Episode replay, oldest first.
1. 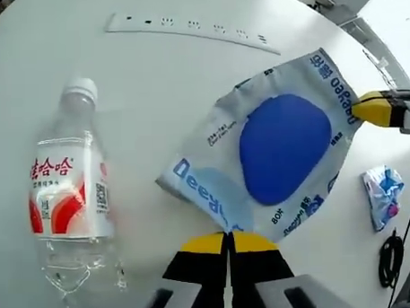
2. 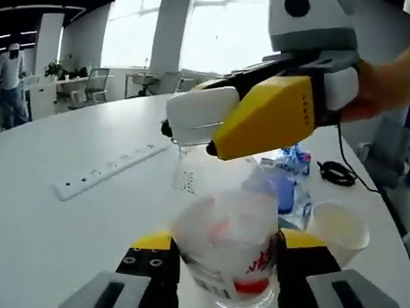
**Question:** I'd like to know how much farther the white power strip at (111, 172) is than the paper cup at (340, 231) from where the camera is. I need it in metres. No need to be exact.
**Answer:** 0.19 meters

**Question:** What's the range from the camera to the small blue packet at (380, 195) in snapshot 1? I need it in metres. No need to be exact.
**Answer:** 0.19 meters

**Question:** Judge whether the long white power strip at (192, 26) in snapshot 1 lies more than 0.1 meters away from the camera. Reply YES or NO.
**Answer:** YES

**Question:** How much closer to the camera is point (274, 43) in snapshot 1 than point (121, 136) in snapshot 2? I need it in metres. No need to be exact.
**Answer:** 0.20 meters

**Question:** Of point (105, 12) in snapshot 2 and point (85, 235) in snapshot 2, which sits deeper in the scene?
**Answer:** point (105, 12) in snapshot 2

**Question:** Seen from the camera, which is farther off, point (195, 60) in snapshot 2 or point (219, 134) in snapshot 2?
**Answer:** point (195, 60) in snapshot 2

